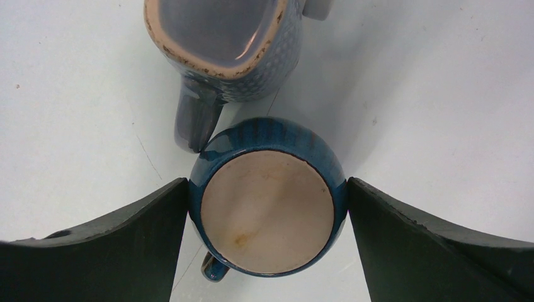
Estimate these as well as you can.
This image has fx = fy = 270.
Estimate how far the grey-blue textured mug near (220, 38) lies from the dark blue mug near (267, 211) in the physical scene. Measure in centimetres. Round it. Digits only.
8
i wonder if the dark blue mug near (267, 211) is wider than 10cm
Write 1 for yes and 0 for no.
0
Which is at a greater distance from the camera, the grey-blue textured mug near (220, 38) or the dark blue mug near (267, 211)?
dark blue mug
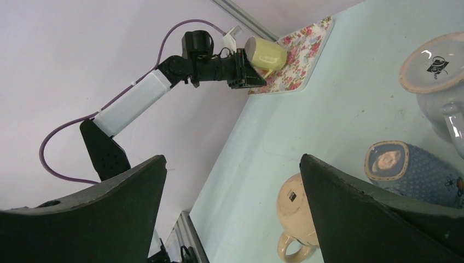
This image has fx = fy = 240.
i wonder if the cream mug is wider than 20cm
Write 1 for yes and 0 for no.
0
